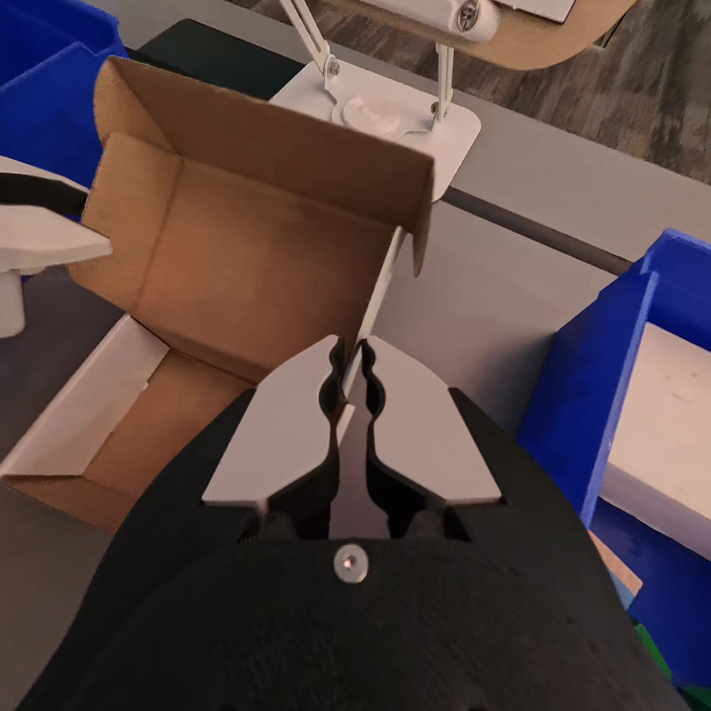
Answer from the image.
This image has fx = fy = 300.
Determine whether the surface at (183, 328) is positioned at a distance of less than 40 centimetres from the camera.
Yes.
How far back from the lens is the lid seen at (250, 250)? (in centimeters) Roughly is fine. Say it as you would aloud.
Eighteen centimetres.
How much greater is the camera distance to the surface at (571, 292) than to the surface at (485, 463)? (in centimeters) Roughly is fine. Say it as you would aloud.
Twenty centimetres.
If I'm looking through this camera, how far away is the surface at (370, 508)? (in centimeters) Roughly is fine. Say it as you would aloud.
Twenty centimetres.
what is distance of the surface at (361, 306) to the camera
(in centimeters) Roughly is fine. Say it as you would aloud.
Seventeen centimetres.
I want to know how far the lid seen at (250, 250) is from the surface at (361, 306). (in centimeters) Roughly is fine. Say it as you would aloud.
Seven centimetres.
